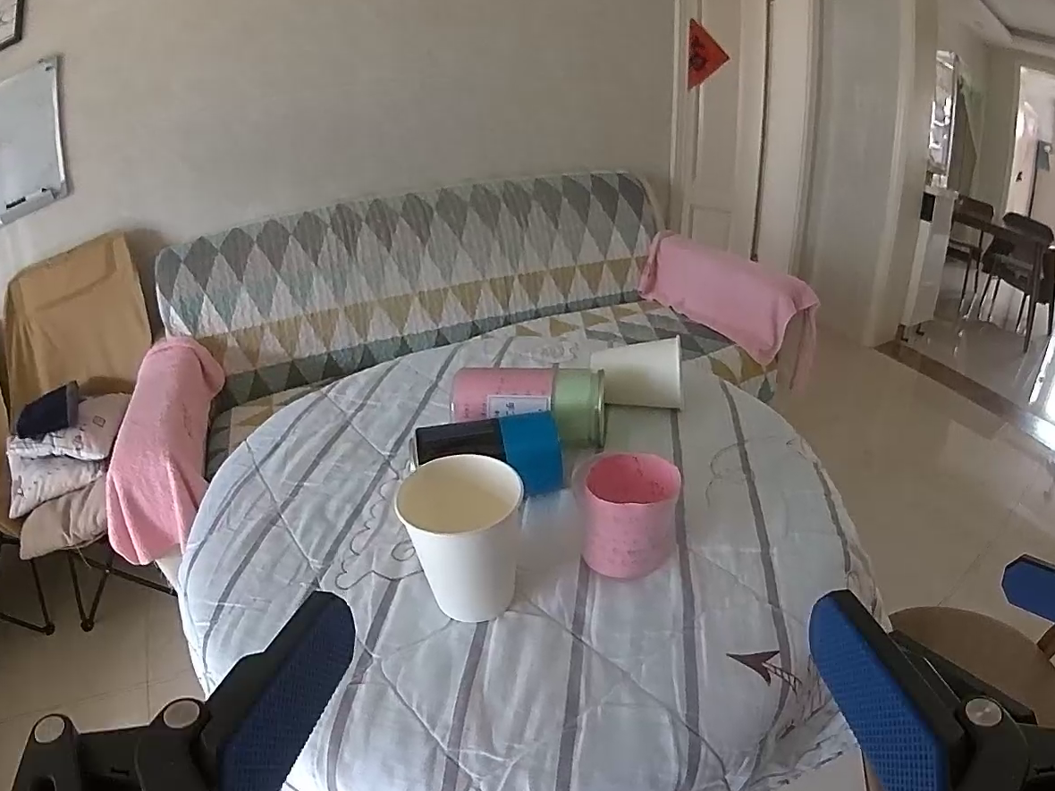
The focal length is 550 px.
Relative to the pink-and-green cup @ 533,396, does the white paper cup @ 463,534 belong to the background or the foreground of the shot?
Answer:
The foreground
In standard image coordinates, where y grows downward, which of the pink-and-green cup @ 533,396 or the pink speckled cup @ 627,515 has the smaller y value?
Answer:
The pink-and-green cup
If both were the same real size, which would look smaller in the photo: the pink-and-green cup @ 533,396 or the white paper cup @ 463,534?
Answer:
The pink-and-green cup
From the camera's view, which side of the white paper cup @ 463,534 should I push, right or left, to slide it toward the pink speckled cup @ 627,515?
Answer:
Left
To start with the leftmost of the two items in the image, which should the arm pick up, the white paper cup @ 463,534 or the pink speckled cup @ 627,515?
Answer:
The white paper cup
